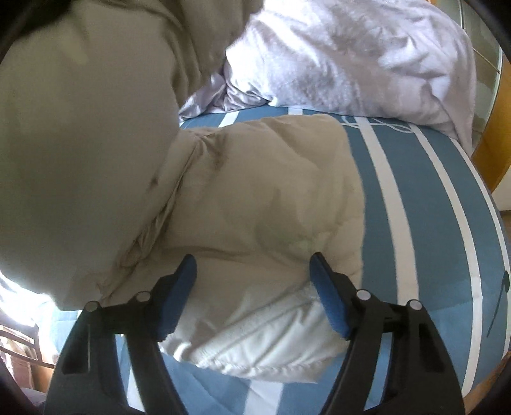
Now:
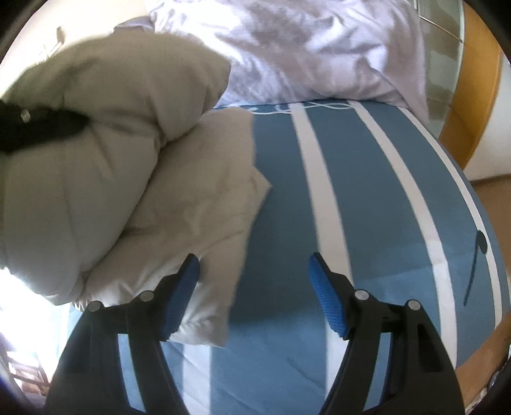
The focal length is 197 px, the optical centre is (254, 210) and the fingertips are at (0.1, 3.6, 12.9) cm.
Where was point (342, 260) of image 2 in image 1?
[413, 291]
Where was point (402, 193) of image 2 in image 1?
[456, 228]
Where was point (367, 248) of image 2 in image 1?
[432, 281]
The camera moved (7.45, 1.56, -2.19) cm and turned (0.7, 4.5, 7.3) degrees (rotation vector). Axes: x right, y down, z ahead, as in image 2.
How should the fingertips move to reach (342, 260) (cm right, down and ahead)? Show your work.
Same point in image 1: (413, 291)
Lens distortion: too large to triangulate
Estimated depth ~ 16.8 cm
Right of the camera ~ 8.3 cm
Down from the camera ~ 4.7 cm
From the fingertips = (right, down, depth) - fingertips = (8.3, 4.7, 16.8) - (0.1, 3.6, 12.9) = (8.2, 1.1, 3.9) cm
Would closing now pinch that exact spot? no
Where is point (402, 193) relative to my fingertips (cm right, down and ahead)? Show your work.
Same point in image 1: (456, 228)
Lens distortion: too large to triangulate
Estimated depth ~ 19.3 cm
Right of the camera ~ 18.4 cm
Down from the camera ~ -2.0 cm
From the fingertips = (right, down, depth) - fingertips = (18.4, -2.0, 19.3) - (0.1, 3.6, 12.9) = (18.3, -5.6, 6.4) cm
Would closing now pinch that exact spot? no
